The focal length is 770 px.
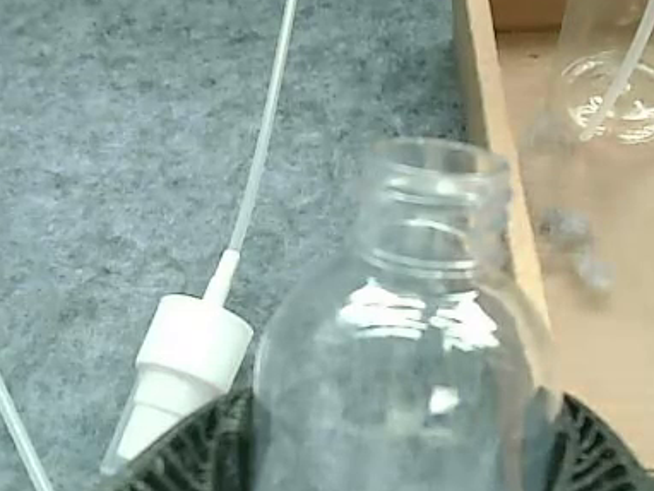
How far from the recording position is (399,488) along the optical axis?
0.098 metres

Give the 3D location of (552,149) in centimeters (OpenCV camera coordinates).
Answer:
(6.3, -2.7, 21.2)

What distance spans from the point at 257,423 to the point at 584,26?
14.9cm

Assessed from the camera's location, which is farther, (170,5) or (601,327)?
(170,5)

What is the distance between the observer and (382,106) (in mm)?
229

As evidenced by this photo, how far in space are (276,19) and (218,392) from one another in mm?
134

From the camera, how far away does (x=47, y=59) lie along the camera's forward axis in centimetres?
25.1

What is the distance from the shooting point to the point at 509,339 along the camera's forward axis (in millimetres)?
102

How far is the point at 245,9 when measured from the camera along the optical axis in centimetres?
25.7

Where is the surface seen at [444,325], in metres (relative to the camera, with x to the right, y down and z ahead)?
(0.015, 0.010, 0.099)

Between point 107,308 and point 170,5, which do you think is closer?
point 107,308

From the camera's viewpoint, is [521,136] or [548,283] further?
[521,136]

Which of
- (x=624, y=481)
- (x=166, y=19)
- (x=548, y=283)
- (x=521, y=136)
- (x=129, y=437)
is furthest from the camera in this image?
(x=166, y=19)

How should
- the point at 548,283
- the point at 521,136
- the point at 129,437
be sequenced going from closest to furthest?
the point at 129,437 < the point at 548,283 < the point at 521,136

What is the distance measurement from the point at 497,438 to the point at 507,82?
151 mm

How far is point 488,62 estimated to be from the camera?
0.588 feet

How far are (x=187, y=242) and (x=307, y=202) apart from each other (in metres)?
0.034

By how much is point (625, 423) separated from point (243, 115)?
13.6 centimetres

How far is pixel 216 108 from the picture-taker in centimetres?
23.4

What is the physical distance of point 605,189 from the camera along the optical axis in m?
0.205

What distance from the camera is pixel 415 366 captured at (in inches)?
3.82

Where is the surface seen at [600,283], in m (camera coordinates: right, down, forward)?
(0.068, 0.009, 0.190)

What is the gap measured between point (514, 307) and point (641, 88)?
0.430 ft
